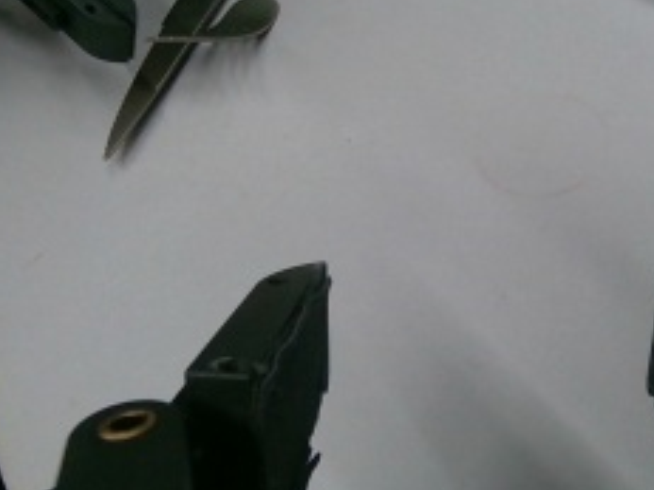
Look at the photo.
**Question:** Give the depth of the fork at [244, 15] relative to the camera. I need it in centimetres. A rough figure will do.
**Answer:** around 25 cm

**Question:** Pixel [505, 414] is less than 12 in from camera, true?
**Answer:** yes

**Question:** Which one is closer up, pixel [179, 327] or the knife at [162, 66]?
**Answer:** pixel [179, 327]

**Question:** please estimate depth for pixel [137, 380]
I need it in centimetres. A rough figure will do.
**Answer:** around 17 cm

